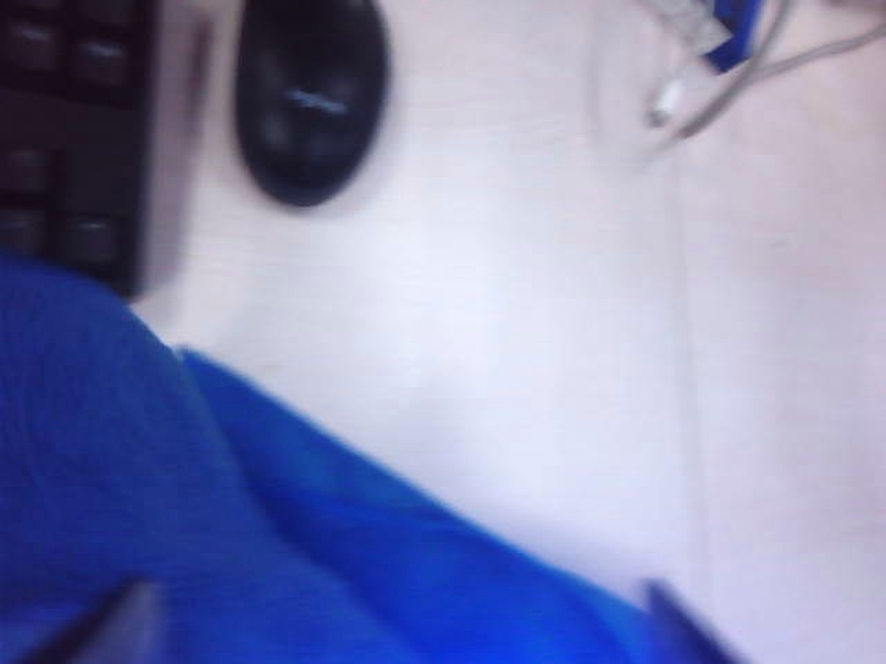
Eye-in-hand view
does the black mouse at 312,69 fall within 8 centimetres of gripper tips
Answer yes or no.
No.

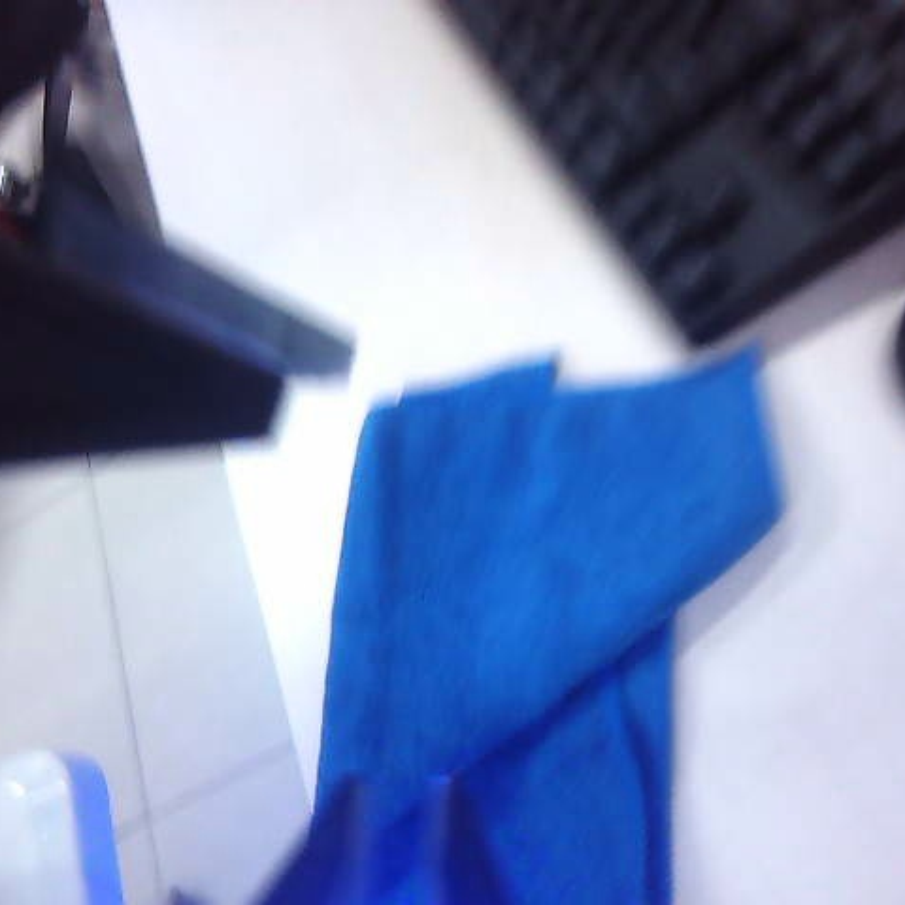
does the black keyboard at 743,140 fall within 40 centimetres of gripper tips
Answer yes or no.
Yes.

